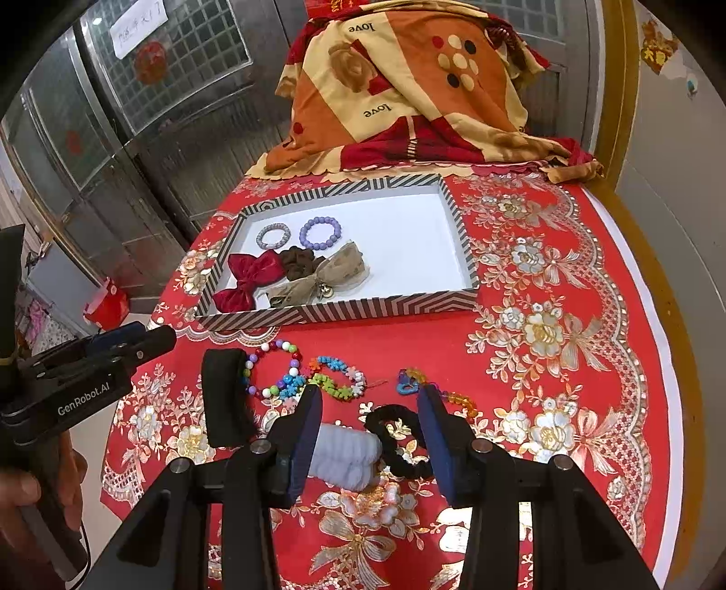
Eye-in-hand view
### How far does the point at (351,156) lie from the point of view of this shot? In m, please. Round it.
0.47 m

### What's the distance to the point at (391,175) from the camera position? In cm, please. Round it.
44 cm

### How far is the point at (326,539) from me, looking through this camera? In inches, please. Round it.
7 in

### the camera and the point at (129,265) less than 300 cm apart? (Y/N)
Y

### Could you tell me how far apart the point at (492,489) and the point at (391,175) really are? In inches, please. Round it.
19 in

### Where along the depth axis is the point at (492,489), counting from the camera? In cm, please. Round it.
6 cm

